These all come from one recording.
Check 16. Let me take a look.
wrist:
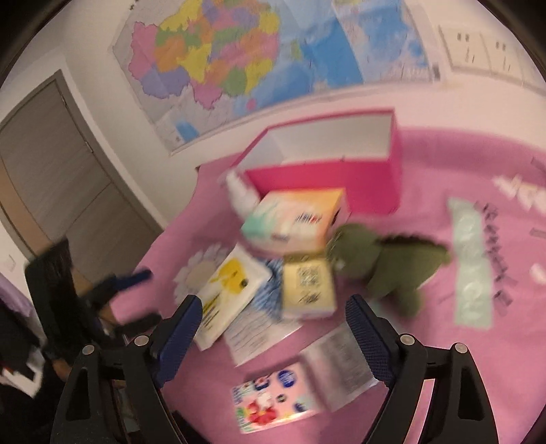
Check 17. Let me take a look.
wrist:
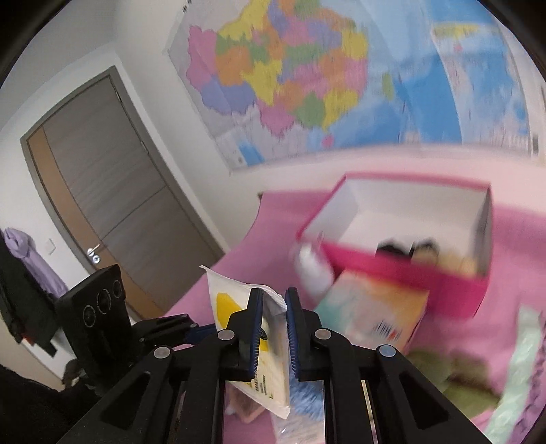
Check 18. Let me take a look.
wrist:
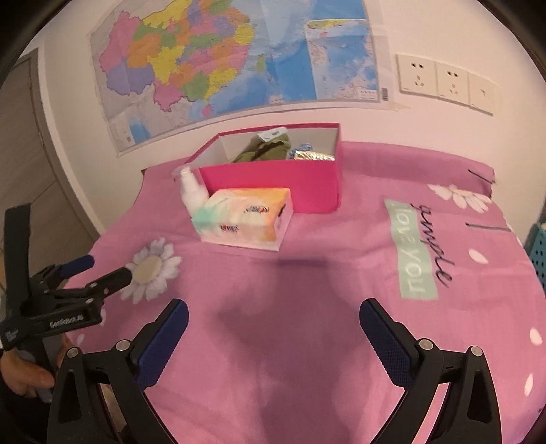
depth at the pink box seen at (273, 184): 30.5 cm.
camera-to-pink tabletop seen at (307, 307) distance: 21.1 cm.
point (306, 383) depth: 15.2 cm.
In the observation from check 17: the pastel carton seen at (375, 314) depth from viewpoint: 20.2 cm.
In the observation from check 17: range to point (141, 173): 115.6 cm.
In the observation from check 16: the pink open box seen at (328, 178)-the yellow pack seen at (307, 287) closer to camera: The yellow pack.
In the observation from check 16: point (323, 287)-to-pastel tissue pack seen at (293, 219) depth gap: 4.6 cm.
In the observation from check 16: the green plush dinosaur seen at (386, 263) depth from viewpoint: 17.0 cm.
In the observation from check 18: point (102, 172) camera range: 74.3 cm.
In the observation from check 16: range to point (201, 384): 20.2 cm.
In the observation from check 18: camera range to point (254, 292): 23.7 cm.
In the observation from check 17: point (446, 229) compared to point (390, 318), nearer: Point (390, 318).
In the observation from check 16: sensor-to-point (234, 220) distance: 42.1 cm.
